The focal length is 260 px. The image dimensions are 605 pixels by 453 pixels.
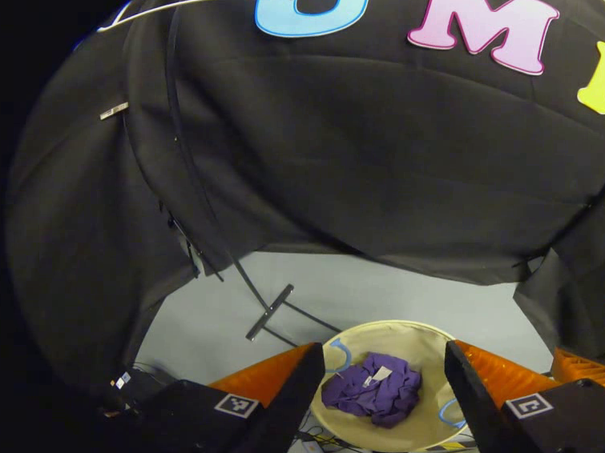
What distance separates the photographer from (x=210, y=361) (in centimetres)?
87.4

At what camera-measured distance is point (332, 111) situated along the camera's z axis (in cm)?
56.7

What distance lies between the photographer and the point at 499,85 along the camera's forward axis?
362 mm

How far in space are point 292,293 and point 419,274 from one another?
0.503 meters

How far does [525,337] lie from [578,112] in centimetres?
88.0

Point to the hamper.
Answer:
[425, 340]

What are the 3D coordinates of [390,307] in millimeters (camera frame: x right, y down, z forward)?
(294, 327, 815)

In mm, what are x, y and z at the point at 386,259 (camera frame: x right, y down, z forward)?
(307, 142, 901)

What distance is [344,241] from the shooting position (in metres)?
0.899

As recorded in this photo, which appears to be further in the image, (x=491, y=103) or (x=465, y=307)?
(x=465, y=307)

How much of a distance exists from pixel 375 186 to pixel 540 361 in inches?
38.17

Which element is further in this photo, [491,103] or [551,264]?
[551,264]

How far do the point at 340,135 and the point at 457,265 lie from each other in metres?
0.663

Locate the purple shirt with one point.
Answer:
(373,389)

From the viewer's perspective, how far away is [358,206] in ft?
2.486

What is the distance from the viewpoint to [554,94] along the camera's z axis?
0.285m

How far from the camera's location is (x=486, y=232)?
25.78 inches

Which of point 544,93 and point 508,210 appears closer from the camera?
point 544,93

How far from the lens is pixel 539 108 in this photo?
33.4 cm
